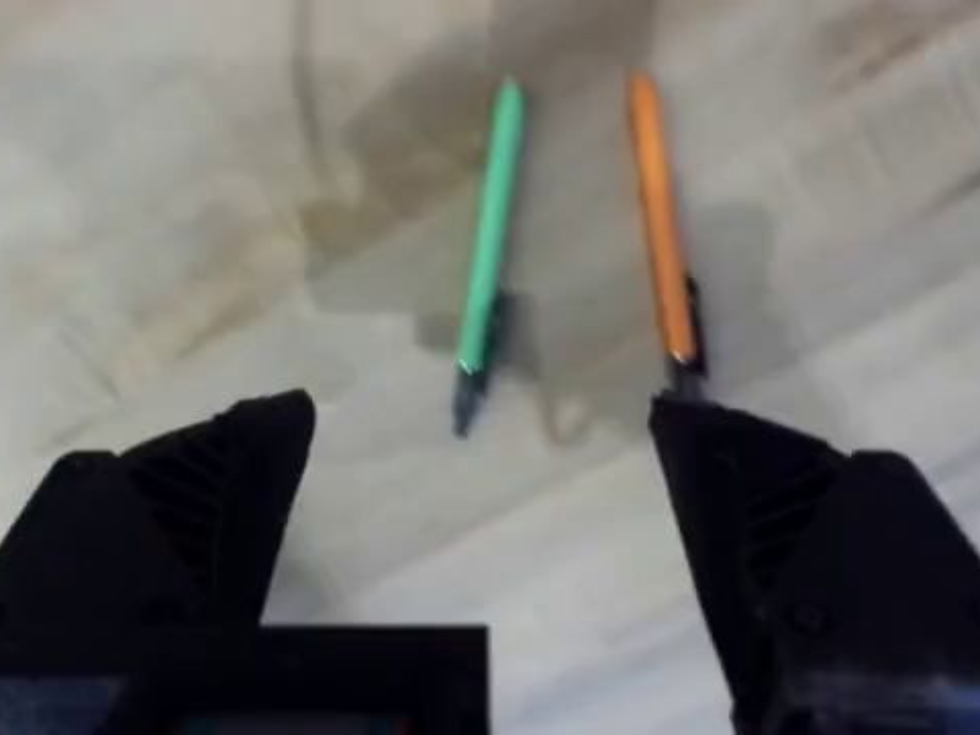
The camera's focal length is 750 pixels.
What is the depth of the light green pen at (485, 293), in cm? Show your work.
Real span ≈ 14.9 cm
Opposite edges: (464, 436), (518, 85)
Apparent span = √((518 − 464)² + (436 − 85)²) = 355 px
Depth = focal length × real span / apparent span = 750 × 14.9 / 355 = 31.5 cm
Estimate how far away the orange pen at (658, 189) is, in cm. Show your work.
Real span ≈ 12.1 cm
Opposite edges: (641, 71), (685, 370)
Apparent span = √((685 − 641)² + (370 − 71)²) = 302 px
Depth = focal length × real span / apparent span = 750 × 12.1 / 302 = 30.0 cm
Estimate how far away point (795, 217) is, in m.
0.304
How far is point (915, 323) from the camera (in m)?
0.318
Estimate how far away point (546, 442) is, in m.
0.337
